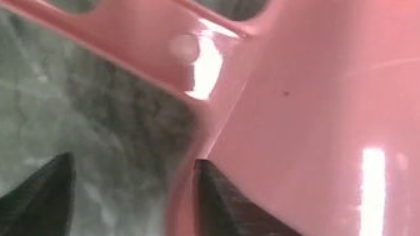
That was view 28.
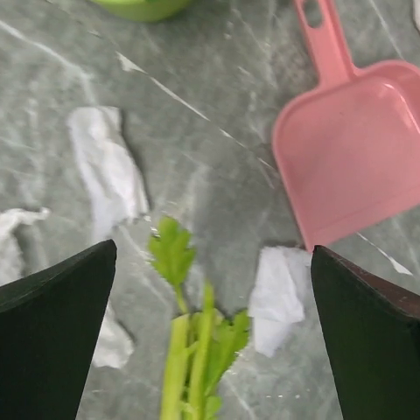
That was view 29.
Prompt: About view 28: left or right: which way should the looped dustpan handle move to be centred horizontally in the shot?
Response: right

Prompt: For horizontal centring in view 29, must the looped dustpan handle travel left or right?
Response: left

